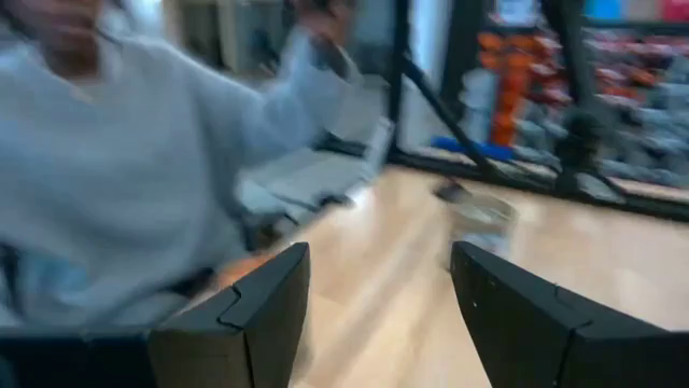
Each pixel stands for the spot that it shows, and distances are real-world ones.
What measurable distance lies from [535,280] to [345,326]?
32.3 centimetres

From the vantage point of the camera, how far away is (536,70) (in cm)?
238.4

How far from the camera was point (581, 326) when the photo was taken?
58mm

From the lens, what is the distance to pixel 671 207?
0.608 m

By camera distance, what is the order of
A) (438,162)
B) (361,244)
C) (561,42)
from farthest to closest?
1. (438,162)
2. (561,42)
3. (361,244)

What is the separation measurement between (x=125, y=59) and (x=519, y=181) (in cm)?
68.8

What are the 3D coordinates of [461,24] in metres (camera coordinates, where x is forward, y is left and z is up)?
(3.610, -1.187, 1.783)

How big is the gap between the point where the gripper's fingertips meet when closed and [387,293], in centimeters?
33.1

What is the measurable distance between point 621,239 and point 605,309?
0.608 metres

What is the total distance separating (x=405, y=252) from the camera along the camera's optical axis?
1.654 feet

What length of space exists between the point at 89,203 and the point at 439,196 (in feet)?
1.810

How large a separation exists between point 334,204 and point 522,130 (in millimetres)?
2354

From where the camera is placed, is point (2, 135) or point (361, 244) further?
point (361, 244)

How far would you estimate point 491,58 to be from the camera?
2609 millimetres

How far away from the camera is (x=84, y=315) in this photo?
392mm

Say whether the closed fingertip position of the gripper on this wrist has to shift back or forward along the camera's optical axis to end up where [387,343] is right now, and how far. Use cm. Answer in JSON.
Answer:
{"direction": "forward", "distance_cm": 24.4}

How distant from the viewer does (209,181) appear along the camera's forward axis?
525mm

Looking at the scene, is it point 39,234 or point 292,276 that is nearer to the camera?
point 292,276

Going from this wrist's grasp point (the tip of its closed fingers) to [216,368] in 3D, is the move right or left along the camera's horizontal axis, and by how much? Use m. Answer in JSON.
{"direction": "left", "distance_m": 0.029}

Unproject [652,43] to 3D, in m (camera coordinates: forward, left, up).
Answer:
(1.799, -1.584, 0.790)

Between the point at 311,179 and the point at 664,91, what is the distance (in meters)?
2.099

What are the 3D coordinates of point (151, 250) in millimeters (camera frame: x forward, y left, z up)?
(456, 256, -71)

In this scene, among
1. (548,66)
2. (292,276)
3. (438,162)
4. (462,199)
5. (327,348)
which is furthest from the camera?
(548,66)

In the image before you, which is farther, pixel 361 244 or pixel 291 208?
pixel 291 208

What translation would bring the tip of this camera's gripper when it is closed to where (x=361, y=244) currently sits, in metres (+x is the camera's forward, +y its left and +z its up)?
(0.416, -0.011, -0.052)

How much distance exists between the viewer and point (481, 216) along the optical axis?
1.453 ft

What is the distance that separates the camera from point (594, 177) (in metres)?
0.663
